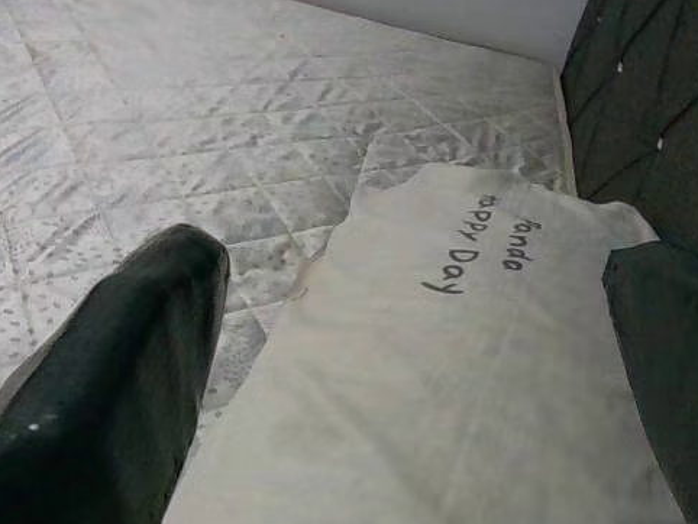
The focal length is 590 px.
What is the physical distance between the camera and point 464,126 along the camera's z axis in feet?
3.249

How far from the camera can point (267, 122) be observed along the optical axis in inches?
35.20

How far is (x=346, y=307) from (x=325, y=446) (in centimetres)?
11.8

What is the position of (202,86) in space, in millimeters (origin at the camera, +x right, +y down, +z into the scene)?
(-238, -285, 947)

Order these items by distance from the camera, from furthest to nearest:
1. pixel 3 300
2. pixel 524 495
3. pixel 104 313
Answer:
pixel 3 300, pixel 524 495, pixel 104 313

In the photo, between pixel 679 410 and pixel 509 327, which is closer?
pixel 679 410

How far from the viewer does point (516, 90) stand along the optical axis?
44.71 inches

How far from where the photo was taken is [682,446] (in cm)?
8.1

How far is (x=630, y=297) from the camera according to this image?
0.097 meters

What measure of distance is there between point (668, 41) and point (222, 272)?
74.6 centimetres

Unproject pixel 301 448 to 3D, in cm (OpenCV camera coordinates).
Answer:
(-2.7, 10.7, 34.6)

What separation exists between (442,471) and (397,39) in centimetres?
110.2

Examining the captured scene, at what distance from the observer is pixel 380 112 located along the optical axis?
979 millimetres

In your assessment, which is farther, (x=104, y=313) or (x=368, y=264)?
(x=368, y=264)

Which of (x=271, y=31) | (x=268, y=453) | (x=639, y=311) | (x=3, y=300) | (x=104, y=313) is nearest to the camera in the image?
(x=104, y=313)

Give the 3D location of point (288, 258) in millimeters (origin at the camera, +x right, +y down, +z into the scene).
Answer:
(-69, -5, 678)

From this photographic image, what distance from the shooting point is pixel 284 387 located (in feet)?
1.306

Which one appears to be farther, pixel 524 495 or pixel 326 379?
pixel 326 379

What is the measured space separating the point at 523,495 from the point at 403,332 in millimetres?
126

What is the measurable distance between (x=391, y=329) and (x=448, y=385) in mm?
57

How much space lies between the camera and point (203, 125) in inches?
33.84

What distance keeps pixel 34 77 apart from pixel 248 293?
545 mm

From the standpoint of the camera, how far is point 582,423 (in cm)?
34.3
